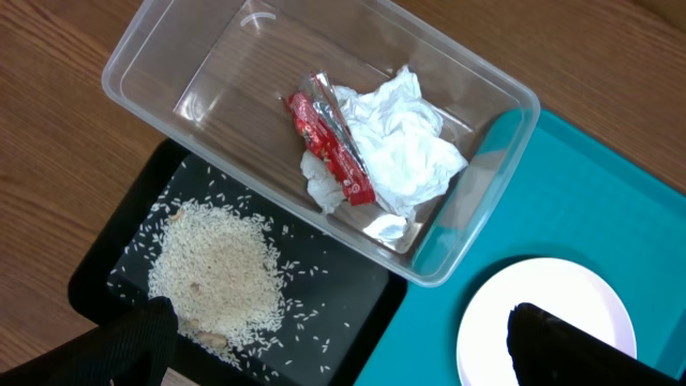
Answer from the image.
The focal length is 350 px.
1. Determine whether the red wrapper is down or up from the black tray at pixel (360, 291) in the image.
up
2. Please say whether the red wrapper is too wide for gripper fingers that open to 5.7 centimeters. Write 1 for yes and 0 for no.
0
